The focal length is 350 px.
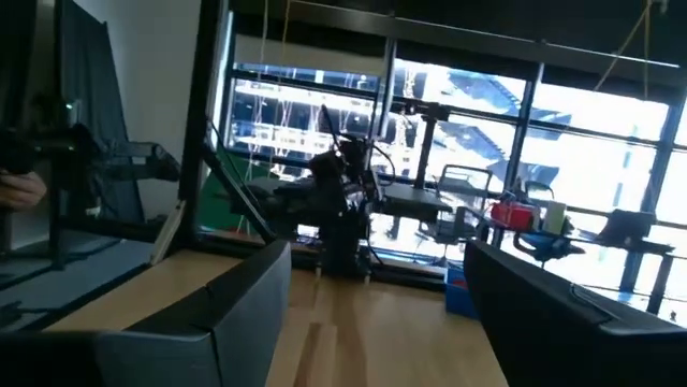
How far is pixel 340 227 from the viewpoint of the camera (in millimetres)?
786

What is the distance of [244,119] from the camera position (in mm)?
3813

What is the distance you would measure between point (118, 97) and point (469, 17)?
342.9 centimetres

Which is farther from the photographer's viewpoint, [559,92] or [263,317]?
[559,92]

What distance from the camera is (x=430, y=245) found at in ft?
11.482

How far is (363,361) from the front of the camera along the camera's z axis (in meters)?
0.474

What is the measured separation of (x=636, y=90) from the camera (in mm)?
3680

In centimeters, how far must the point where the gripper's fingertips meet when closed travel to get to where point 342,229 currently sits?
68.0

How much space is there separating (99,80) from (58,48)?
0.431 m

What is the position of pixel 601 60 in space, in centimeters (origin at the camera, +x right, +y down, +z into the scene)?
(245.2, -131.1, 336.8)

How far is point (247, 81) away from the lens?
3803 mm

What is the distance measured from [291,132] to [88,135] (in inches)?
122.51

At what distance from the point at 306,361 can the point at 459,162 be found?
3.599 m

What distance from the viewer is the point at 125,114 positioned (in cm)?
332.5

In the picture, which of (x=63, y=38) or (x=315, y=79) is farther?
(x=315, y=79)

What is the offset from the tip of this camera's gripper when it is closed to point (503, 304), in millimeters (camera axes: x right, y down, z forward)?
(27, 8, -25)

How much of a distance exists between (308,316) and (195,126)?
462 mm

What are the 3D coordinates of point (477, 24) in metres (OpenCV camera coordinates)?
(1.236, -1.670, 3.387)

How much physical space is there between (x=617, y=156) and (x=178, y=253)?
4.496m

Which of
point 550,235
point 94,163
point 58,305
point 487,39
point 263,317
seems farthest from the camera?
point 487,39

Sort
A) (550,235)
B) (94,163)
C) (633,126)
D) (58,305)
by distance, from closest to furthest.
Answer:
(58,305) < (94,163) < (550,235) < (633,126)

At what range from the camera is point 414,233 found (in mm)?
3489

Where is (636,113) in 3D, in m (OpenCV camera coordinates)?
(3.089, -0.882, 3.732)

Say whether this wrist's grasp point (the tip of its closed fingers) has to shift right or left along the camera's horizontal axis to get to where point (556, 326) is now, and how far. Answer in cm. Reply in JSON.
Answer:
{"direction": "right", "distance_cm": 2.9}

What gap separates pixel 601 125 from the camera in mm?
3770

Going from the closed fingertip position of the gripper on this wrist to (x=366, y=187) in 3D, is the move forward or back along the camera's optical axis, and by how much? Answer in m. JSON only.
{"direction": "forward", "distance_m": 0.530}

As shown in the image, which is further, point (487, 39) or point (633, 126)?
point (633, 126)
